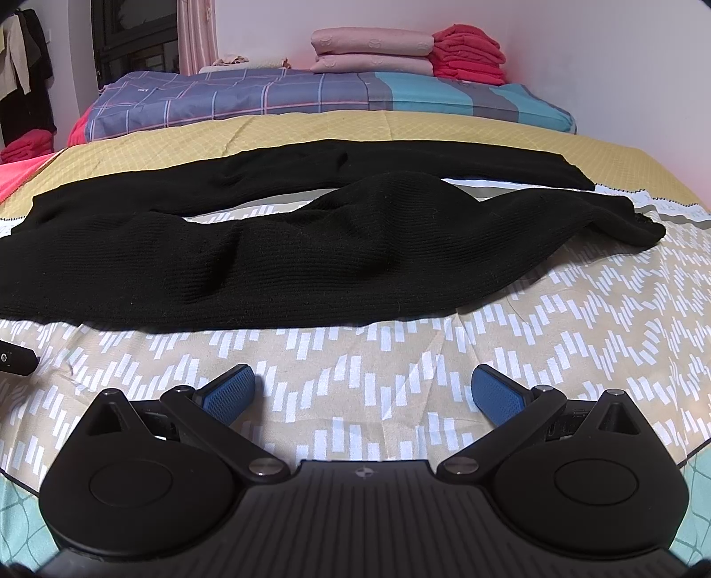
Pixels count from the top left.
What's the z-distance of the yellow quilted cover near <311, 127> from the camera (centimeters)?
44.5
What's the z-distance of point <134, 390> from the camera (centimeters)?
13.3
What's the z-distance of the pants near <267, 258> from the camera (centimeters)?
17.7
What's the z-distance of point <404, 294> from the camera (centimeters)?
17.5
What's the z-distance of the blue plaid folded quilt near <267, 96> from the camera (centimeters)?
84.0
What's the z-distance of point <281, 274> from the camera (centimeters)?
17.7
